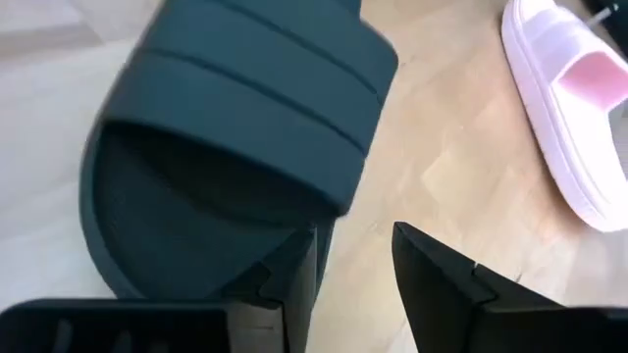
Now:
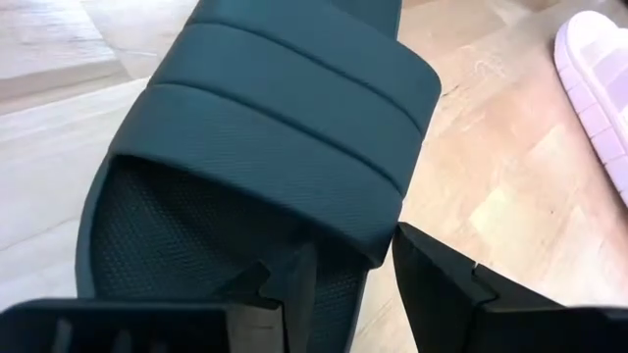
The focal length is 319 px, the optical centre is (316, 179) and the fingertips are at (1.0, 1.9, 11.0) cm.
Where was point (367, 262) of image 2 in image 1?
[335, 212]
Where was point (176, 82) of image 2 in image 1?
[164, 53]
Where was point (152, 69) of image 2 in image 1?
[128, 34]
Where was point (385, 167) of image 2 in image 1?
[351, 133]
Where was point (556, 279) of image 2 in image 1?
[489, 227]
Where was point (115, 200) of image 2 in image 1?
[108, 164]
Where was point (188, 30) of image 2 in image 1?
[168, 1]
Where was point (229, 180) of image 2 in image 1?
[220, 145]
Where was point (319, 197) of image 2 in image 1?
[300, 160]
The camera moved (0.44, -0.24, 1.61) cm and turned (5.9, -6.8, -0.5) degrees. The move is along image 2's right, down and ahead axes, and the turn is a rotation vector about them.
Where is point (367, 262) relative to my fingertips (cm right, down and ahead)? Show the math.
Match in image 1: (335, 212)
Lens distortion: small
Corrected for the turn = (335, 212) rotated by (-5.9, 6.8, 0.5) degrees = (374, 247)
Parallax in y = 247 - 262 = -15 px
Pixels from centre = 247 - 179 = 68 px
Depth = (focal length · move down - pixels from centre · move ahead) / parallax = (319 · (-0.24) - 68 · 1.61) / (-15) = (-76.56 - 109.48) / (-15) = -186.04 / (-15) = 12.4 cm
Right of the camera = (x - centre x) · depth / focal length = (367 - 316) · 12.4 / 319 = 2.0 cm
Down from the camera = (y - centre y) · depth / focal length = (262 - 179) · 12.4 / 319 = 3.2 cm
From the fingertips = (right, down, depth) - fingertips = (2.0, 3.2, 12.4) - (1.0, 1.9, 11.0) = (1.0, 1.3, 1.4) cm
Between the fingers? maybe
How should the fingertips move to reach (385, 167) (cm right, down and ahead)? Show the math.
Match in image 1: (351, 133)
Lens distortion: small
Corrected for the turn = (351, 133) rotated by (-5.9, 6.8, 0.5) degrees = (390, 166)
Parallax in x = 390 - 385 = 5 px, too small to triangulate
Estimated depth ≈ 11.1 cm
Right of the camera = (x - centre x) · depth / focal length = (385 - 316) · 11.1 / 319 = 2.4 cm
Down from the camera = (y - centre y) · depth / focal length = (167 - 179) · 11.1 / 319 = -0.4 cm
From the fingertips = (right, down, depth) - fingertips = (2.4, -0.4, 11.1) - (1.0, 1.9, 11.0) = (1.4, -2.3, 0.1) cm
Between the fingers? no
